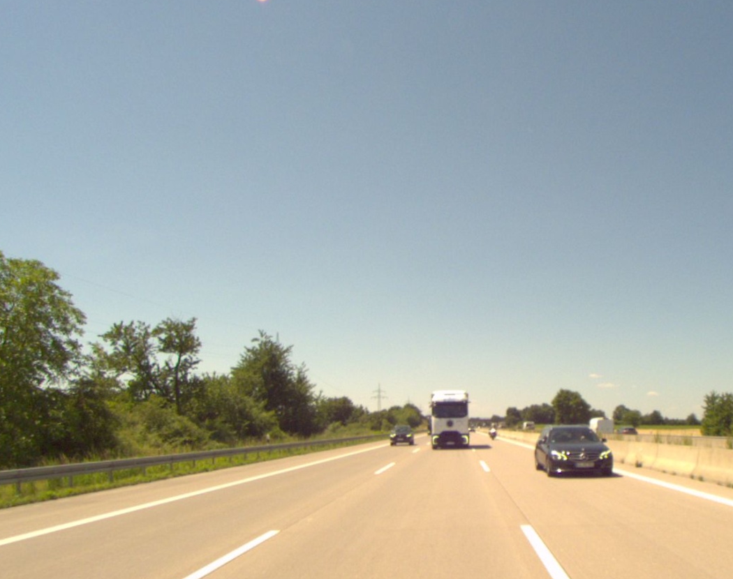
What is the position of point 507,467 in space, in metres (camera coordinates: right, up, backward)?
(5.35, -6.58, -22.64)

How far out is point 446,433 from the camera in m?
40.7

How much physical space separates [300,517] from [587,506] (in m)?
5.49

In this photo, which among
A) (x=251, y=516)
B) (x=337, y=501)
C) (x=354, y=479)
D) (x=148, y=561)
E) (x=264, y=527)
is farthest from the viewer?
(x=354, y=479)

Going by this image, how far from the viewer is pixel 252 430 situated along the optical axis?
5984 centimetres

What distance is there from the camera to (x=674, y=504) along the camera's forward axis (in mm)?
11026

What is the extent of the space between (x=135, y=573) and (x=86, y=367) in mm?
26331

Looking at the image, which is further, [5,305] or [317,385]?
[317,385]

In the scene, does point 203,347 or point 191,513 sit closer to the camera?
point 191,513

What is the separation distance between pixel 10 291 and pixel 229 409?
24.5 meters

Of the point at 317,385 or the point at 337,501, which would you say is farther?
the point at 317,385

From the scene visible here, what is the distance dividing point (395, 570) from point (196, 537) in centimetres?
428

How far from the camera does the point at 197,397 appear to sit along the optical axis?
5435cm

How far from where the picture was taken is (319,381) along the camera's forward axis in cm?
7412

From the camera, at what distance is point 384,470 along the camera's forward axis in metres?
22.6

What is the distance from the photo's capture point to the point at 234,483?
19.9m

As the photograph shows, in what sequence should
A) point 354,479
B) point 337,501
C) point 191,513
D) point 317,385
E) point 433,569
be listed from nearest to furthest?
point 433,569 < point 191,513 < point 337,501 < point 354,479 < point 317,385

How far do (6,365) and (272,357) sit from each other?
45057 millimetres

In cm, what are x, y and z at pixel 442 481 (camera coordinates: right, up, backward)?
(221, -549, -1759)

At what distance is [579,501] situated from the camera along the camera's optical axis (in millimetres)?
12039

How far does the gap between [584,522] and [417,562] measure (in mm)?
3885

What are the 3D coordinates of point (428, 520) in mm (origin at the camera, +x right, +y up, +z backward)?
(1075, -3952, -10379)

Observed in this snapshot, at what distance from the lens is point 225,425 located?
168 feet
